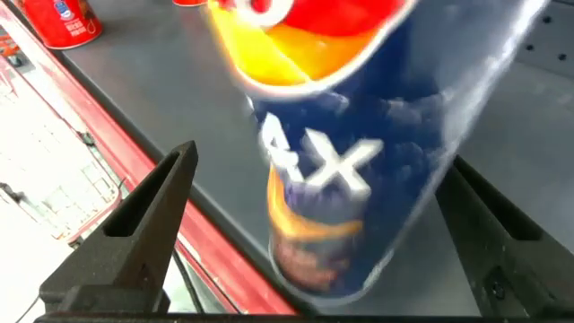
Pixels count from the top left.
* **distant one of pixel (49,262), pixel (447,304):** Pixel (49,262).
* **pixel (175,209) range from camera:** 97mm.
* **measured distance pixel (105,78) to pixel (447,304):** 343mm.
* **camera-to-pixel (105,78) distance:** 296mm.
